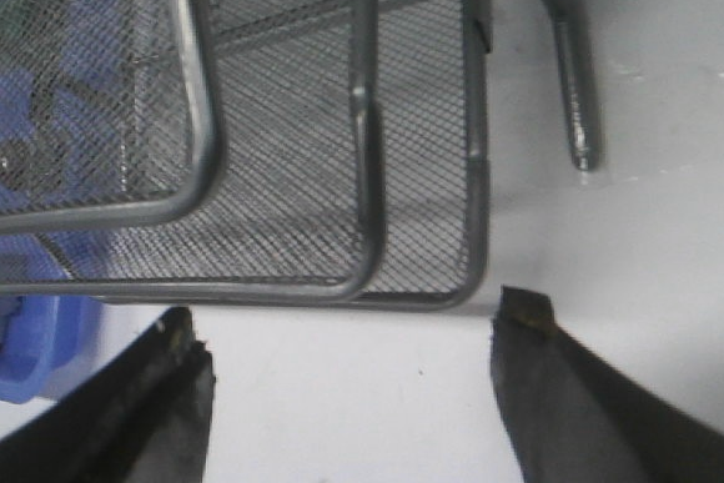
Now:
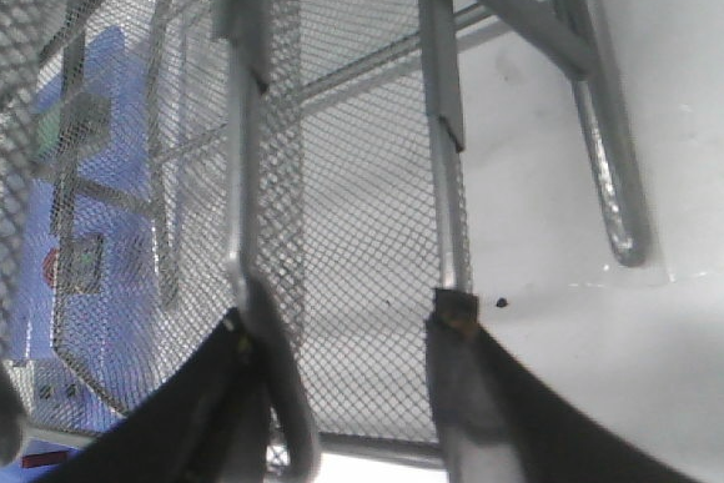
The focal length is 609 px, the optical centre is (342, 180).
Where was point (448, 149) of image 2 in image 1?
[479, 49]
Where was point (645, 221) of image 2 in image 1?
[598, 136]
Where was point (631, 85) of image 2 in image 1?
[597, 31]
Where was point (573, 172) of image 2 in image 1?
[544, 98]
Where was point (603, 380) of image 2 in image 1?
[552, 257]
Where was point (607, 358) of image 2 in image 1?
[557, 241]
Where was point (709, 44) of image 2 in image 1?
[661, 4]
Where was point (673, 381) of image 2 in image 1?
[607, 255]
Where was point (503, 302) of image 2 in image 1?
hidden
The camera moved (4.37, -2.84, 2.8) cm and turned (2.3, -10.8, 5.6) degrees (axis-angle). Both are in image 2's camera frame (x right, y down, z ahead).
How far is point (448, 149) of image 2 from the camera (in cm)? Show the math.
In image 1: (479, 49)
Lens distortion: small
Without the rotation = (479, 49) rotated by (-2.3, 10.8, -5.6) degrees = (591, 48)
Disparity in x = 591 − 448 = 143 px
Pixels from centre = 591 − 342 = 249 px
Depth = (focal length × move right − pixels from centre × move ahead) ÷ disparity = (609 × 4.37 − 249 × 2.8) ÷ 143 = (2661.33 − 697.2) ÷ 143 = 1964.13 ÷ 143 = 13.7 cm
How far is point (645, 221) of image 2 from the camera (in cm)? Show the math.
In image 1: (598, 136)
Lens distortion: small
Without the rotation = (598, 136) rotated by (-2.3, 10.8, -5.6) degrees = (740, 124)
Disparity in y = 124 − 221 = -97 px
Pixels from centre = 124 − 180 = -56 px
Depth = (focal length × move down − pixels from centre × move ahead) ÷ disparity = (609 × (-2.84) − (-56) × 2.8) ÷ (-97) = (-1729.56 − (-156.8)) ÷ (-97) = -1572.76 ÷ (-97) = 16.2 cm
